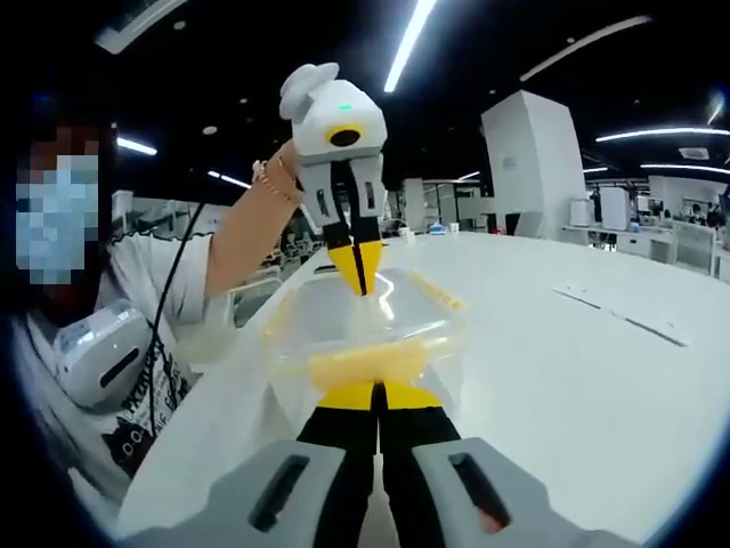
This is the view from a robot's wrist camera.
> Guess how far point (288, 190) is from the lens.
Estimated at 24.6 centimeters.
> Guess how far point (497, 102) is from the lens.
Estimated at 250.4 centimeters.
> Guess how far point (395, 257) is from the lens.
Estimated at 88.5 centimeters.
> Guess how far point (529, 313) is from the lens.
Estimated at 28.8 centimeters.
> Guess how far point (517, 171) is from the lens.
Estimated at 253.8 centimeters.
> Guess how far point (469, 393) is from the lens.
Estimated at 17.1 centimeters.
